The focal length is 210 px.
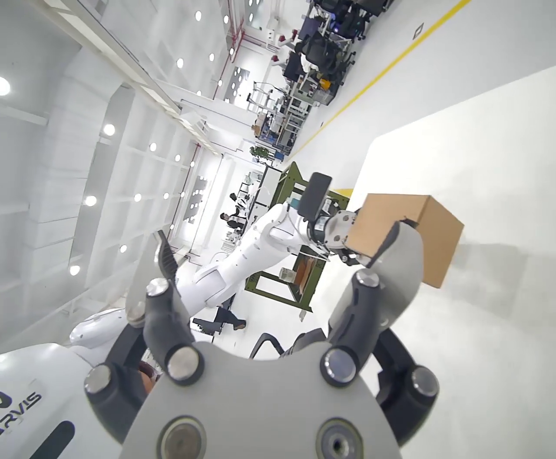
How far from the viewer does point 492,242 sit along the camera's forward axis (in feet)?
0.819

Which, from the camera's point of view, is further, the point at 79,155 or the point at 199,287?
the point at 79,155

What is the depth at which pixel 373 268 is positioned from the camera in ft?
0.280

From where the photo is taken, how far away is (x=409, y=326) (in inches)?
13.03

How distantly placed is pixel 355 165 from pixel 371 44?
6.510 ft

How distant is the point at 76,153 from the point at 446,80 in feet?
15.825

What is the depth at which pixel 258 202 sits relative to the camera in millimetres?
1683

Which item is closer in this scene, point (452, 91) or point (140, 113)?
point (452, 91)

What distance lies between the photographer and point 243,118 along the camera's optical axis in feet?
15.690

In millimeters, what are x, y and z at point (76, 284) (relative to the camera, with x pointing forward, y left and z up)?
(3736, 3769, -1300)

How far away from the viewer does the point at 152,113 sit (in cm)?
443.9

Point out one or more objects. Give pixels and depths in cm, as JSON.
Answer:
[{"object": "carton", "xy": [394, 211], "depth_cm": 23.4}]

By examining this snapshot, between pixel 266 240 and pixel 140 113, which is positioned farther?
pixel 140 113

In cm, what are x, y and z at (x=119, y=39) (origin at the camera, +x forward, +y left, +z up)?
(312.7, 250.6, 289.9)

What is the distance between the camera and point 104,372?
62mm

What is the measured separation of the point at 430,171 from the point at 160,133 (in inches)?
226.10

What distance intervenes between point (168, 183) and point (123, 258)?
7.203 ft

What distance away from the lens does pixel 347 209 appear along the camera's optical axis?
0.665 metres
